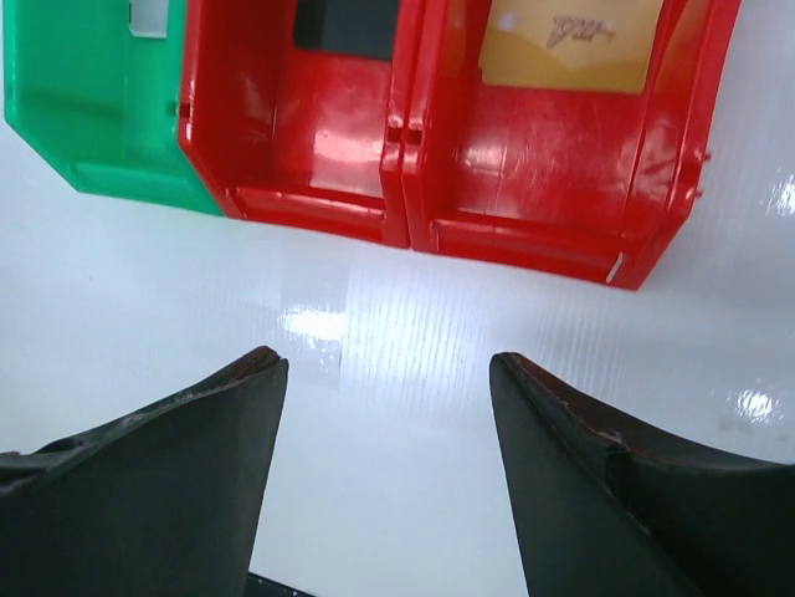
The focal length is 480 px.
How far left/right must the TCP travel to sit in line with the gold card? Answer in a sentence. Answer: The left-right offset of the gold card with respect to the end effector is 84 mm right.
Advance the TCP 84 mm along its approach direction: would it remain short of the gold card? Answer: yes
